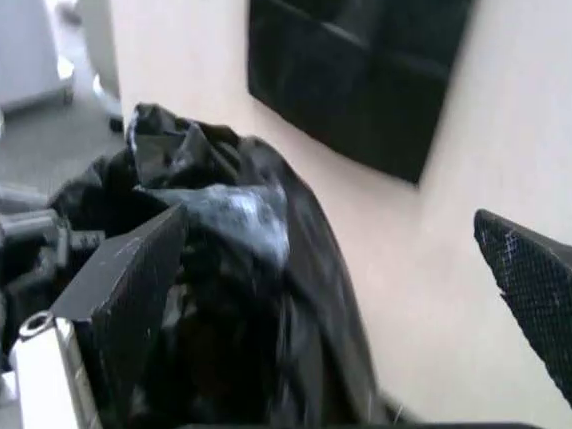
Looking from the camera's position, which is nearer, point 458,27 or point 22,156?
point 458,27

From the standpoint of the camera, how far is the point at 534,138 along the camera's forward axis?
13.80 inches

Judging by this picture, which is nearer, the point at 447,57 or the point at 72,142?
the point at 447,57

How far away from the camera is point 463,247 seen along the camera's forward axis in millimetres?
437

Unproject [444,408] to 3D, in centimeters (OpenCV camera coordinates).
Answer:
(27.1, 24.8, 55.0)

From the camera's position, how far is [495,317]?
1.459ft

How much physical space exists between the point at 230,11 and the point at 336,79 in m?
0.22

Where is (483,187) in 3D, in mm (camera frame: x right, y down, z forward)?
(246, -25, 398)

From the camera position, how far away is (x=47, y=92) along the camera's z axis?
120.3 centimetres

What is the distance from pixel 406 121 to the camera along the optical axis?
397 mm

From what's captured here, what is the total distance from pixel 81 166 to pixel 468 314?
114.8cm

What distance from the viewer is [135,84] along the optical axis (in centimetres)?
74.2

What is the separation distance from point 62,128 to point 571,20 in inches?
56.91

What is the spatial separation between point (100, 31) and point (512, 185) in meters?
1.19

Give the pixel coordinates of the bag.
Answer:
[224, 265]

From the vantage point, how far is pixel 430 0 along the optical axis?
342mm

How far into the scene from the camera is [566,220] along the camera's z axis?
0.36 meters
